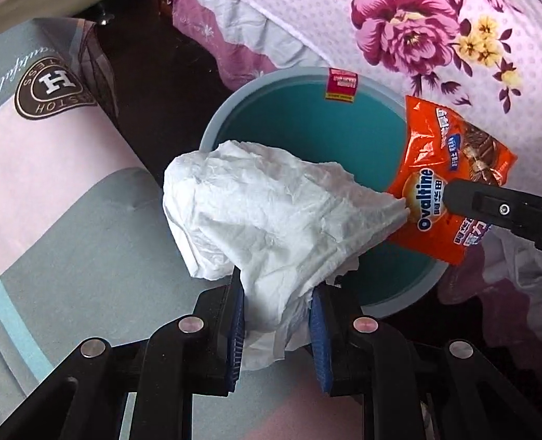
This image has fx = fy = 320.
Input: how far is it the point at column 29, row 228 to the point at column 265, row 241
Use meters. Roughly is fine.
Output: 0.15 meters
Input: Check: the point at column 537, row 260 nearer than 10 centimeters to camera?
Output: Nope
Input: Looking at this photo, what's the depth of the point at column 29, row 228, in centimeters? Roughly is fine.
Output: 15 centimeters
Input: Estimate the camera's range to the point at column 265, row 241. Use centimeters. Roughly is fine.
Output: 11 centimeters
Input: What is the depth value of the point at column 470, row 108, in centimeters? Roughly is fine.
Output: 28 centimeters
